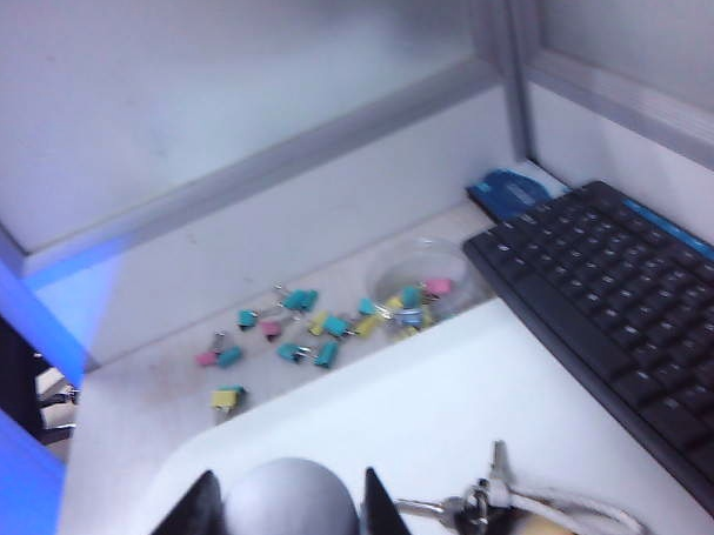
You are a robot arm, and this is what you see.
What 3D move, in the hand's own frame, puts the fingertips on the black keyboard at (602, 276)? 196 mm to the right / 134 mm down / 281 mm forward
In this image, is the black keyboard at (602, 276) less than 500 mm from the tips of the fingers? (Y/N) Y
